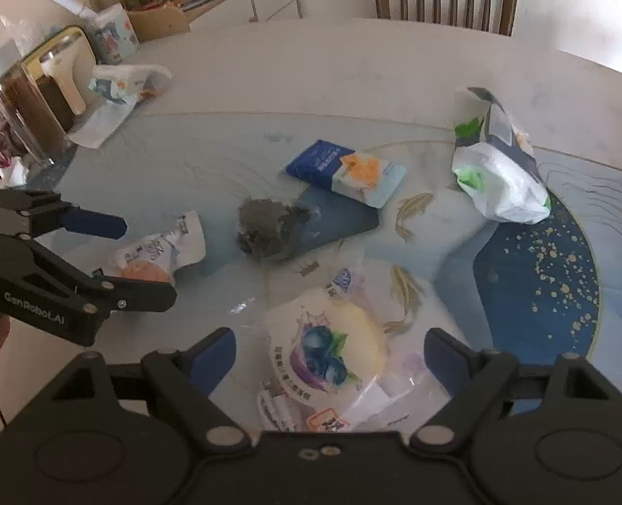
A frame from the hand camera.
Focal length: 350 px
What depth does the camera see the surface at x=512, y=381 at?
Answer: 0.073m.
What depth does the camera see the surface at x=322, y=385 at?
Answer: 0.166m.
What depth does the camera see the surface at x=282, y=226 at?
Answer: 0.241m.
What depth does the camera see the surface at x=263, y=127 at?
Answer: 0.355m.
What depth does the camera see the surface at x=468, y=218 at?
Answer: 0.250m.
What depth does the camera see the surface at x=326, y=97 at?
Answer: 0.370m.
If I'm looking through this camera, how far away is the surface at x=159, y=17?
Answer: 0.612m.
